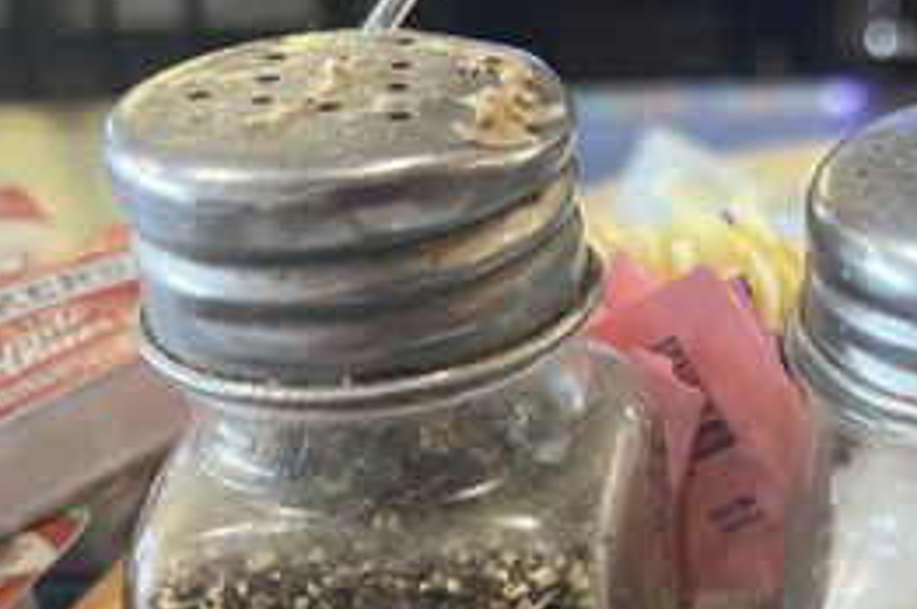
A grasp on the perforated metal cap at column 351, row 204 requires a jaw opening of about 43 mm.
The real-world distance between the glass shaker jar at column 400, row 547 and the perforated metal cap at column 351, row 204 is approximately 36 mm.
